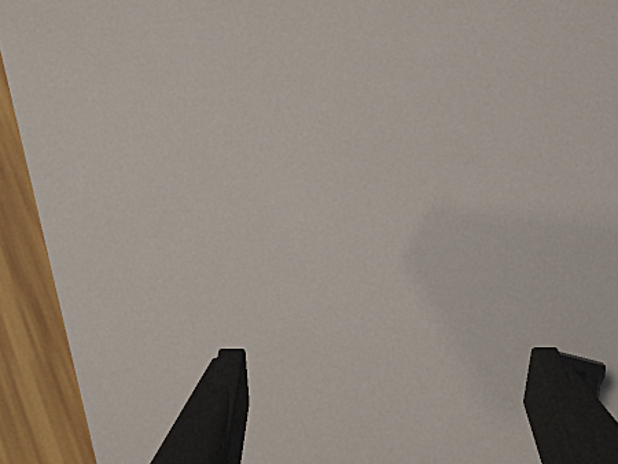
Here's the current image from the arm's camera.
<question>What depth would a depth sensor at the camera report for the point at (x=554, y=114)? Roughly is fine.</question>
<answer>243 mm</answer>
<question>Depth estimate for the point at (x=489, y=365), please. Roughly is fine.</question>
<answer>212 mm</answer>
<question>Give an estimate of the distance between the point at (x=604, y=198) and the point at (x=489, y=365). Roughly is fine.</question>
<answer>67 mm</answer>
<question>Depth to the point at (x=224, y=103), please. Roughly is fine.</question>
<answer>246 mm</answer>
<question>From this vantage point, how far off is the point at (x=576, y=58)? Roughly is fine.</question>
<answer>251 mm</answer>
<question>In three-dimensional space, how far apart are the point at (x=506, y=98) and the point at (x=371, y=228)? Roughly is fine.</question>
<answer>66 mm</answer>
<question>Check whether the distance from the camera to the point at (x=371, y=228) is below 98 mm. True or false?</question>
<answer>False</answer>
